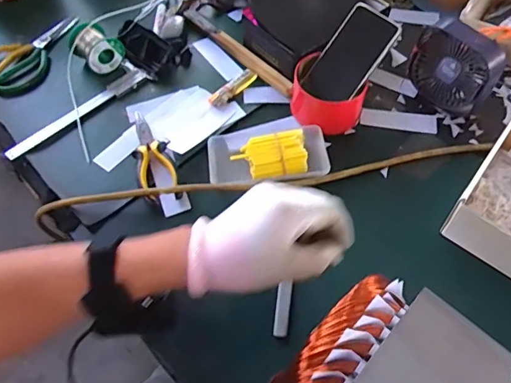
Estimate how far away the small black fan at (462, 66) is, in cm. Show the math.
Endpoints: (415, 45), (492, 91)
Actual size ≈ 13.0 cm
Size in pixels = √((492 - 415)² + (91 - 45)²) = 90 px
Focal length ≈ 450 px
Distance from the camera = focal length × actual size / size in pixels = 450 × 13.0 / 90 = 65.0 cm
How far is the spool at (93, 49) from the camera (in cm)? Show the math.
Endpoints: (73, 31), (121, 65)
Actual size ≈ 9.0 cm
Size in pixels = √((121 - 73)² + (65 - 31)²) = 59 px
Distance from the camera = focal length × actual size / size in pixels = 450 × 9.0 / 59 = 68.6 cm
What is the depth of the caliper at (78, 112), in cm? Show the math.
Endpoints: (8, 160), (143, 72)
Actual size ≈ 23.7 cm
Size in pixels = √((143 - 8)² + (160 - 72)²) = 161 px
Distance from the camera = focal length × actual size / size in pixels = 450 × 23.7 / 161 = 66.2 cm
